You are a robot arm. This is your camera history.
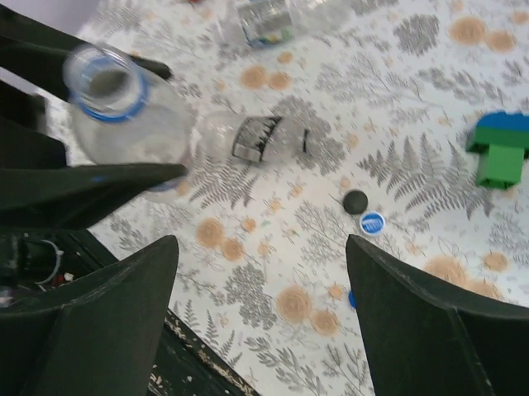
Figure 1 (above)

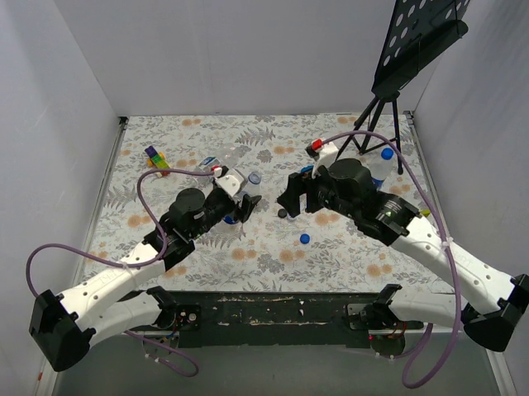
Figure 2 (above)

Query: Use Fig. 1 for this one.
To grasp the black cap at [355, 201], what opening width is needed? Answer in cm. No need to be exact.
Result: ~3 centimeters
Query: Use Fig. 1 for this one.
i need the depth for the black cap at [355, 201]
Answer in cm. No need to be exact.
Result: ~39 centimeters
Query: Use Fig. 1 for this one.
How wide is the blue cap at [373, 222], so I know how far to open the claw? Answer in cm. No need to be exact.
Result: ~3 centimeters
